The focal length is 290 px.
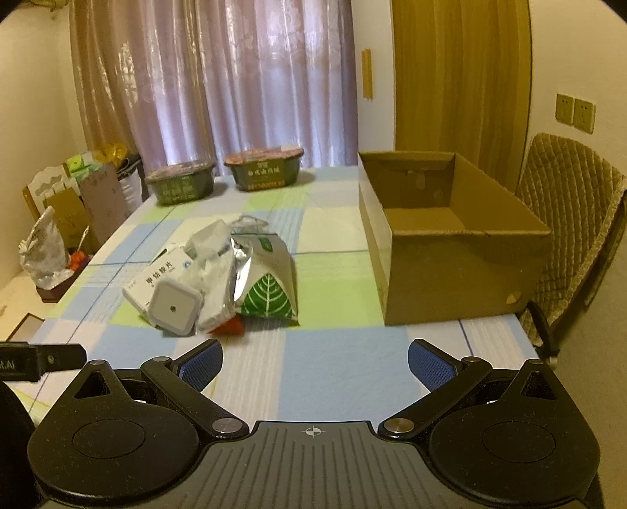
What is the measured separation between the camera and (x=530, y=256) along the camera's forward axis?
278 mm

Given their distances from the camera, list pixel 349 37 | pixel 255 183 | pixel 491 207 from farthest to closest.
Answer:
pixel 349 37, pixel 255 183, pixel 491 207

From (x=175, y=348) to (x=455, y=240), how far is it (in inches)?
13.94

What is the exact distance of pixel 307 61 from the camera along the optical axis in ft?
4.242

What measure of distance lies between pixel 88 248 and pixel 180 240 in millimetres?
930

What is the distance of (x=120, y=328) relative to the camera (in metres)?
0.371

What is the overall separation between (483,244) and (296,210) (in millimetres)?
428

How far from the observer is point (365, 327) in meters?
0.354

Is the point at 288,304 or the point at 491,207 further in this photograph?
the point at 491,207

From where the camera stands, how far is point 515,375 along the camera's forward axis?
72mm

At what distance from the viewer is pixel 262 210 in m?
0.645

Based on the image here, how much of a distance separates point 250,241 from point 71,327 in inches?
14.00

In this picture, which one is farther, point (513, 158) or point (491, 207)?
point (513, 158)

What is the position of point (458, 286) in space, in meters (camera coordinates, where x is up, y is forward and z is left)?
(-0.018, 0.309, -0.168)

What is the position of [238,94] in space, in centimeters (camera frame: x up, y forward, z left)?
(99.2, 139.3, 42.0)

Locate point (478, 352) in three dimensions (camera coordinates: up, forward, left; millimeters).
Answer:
(-96, 299, -196)

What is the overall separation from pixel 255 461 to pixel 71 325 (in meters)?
0.522

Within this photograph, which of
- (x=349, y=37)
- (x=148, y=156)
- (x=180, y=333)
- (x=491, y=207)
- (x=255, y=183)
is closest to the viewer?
(x=180, y=333)

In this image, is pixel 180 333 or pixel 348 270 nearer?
pixel 180 333

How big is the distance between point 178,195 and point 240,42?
1.160 m

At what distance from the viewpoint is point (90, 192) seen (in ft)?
3.400

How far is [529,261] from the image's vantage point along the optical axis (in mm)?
283

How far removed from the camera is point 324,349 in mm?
332
